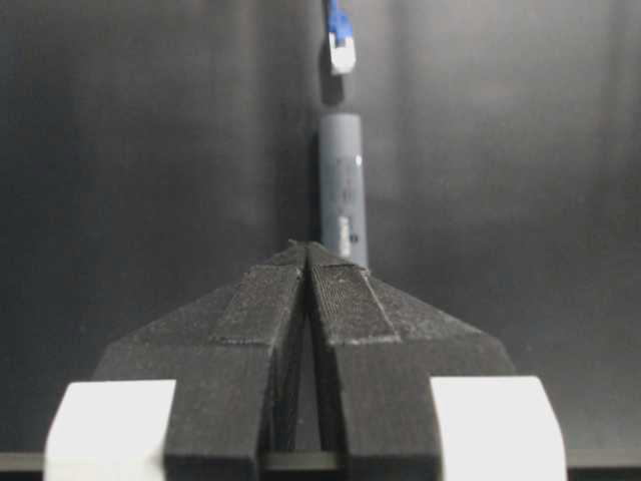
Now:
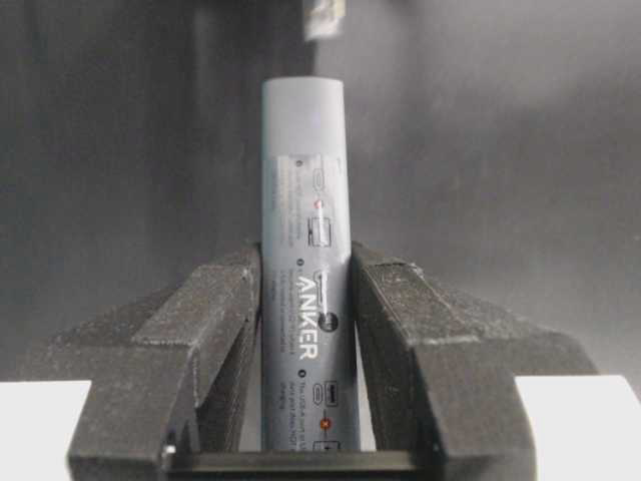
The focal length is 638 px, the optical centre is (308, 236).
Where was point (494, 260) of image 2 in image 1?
[473, 242]
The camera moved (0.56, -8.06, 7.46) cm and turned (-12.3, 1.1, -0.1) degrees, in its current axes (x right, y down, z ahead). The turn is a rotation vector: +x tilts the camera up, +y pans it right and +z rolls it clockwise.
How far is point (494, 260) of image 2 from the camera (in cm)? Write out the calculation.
In image 1: (473, 242)
Lens distortion: small
Corrected for the turn = (473, 242) rotated by (12.3, -1.1, 0.1) degrees = (463, 104)
Disparity in y = 104 − 260 = -156 px
Pixels from centre = 104 − 236 = -132 px
Depth = (focal length × move down − pixels from centre × move ahead) / disparity = (638 × (-8.06) − (-132) × 7.46) / (-156) = (-5142.28 − (-984.72)) / (-156) = -4157.56 / (-156) = 26.7 cm
